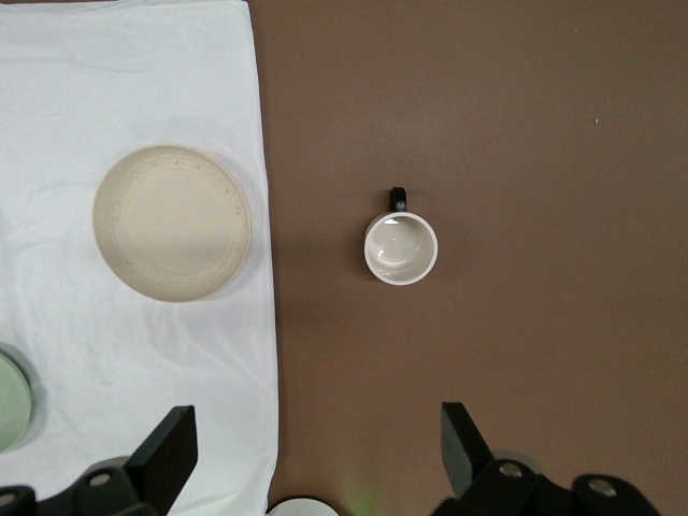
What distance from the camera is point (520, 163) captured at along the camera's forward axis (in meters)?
0.601

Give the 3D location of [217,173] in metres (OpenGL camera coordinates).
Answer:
(-0.186, 0.124, -0.598)

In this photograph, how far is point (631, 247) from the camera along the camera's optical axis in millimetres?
623

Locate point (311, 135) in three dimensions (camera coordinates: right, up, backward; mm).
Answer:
(-51, 177, -596)

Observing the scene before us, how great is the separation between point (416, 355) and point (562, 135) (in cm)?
39.1

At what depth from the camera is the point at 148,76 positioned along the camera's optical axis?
57.8cm

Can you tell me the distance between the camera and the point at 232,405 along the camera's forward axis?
0.671 m

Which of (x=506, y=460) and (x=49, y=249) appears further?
(x=49, y=249)

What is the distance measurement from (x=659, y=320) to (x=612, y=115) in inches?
12.85

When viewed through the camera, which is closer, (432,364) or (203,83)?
(203,83)

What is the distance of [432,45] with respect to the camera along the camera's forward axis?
0.572m

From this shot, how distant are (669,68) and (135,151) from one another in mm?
753

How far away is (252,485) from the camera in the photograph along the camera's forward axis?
70.0cm

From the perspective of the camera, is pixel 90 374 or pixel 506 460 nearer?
pixel 506 460

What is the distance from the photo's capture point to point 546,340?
65.2 centimetres

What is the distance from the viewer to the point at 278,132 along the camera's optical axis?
59.5cm

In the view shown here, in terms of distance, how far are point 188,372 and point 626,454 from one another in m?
0.735

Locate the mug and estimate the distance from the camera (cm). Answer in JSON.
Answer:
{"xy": [401, 247], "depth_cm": 62.2}
